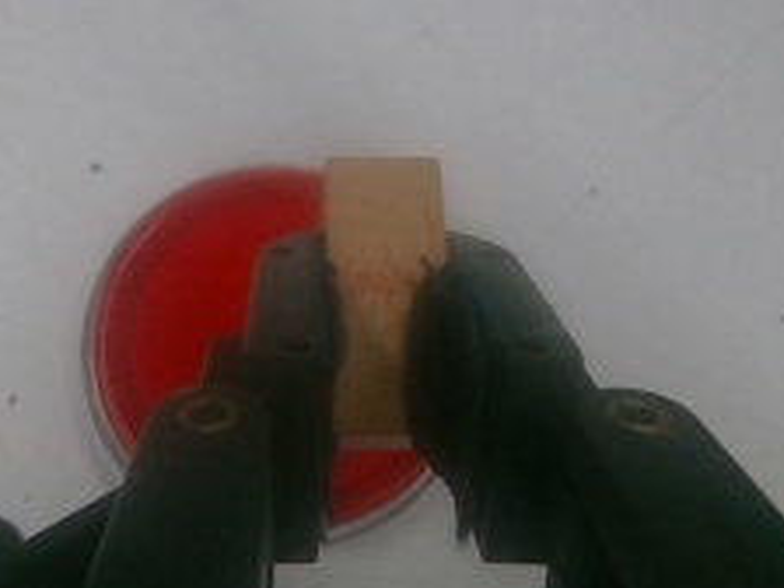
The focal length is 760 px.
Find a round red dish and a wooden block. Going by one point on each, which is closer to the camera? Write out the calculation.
Round red dish: at (176, 285), depth ≈ 15.7 cm
Wooden block: at (383, 194), depth ≈ 10.3 cm
Depths: 10.3 < 15.7
Closer to the camera: wooden block
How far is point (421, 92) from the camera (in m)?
0.193
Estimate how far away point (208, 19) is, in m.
0.196
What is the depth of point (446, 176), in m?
0.185
